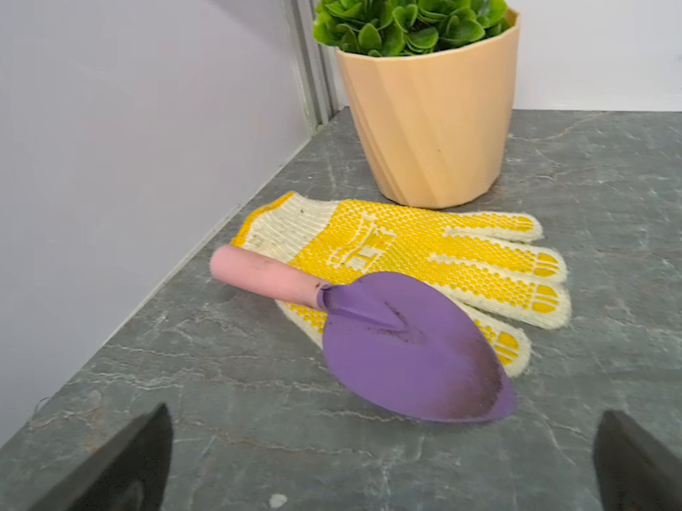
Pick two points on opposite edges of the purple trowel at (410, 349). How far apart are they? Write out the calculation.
Real span ≈ 20.5 cm
Opposite edges: (228, 245), (513, 408)
Span in the image = √((513 − 228)² + (408 − 245)²) = 328 px
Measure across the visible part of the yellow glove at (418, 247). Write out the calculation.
Real span ≈ 19.5 cm
Opposite edges: (321, 201), (567, 318)
Span in the image = √((567 − 321)² + (318 − 201)²) = 272 px
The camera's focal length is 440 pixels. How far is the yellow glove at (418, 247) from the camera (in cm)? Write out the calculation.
Depth = focal length × real span / span in the image = 440 × 19.5 / 272 = 31.5 cm
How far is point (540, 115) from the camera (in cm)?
45.3
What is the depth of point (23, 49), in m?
0.28
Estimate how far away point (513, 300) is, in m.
0.25
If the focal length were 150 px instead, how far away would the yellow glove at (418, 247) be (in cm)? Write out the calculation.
Depth = focal length × real span / span in the image = 150 × 19.5 / 272 = 10.8 cm
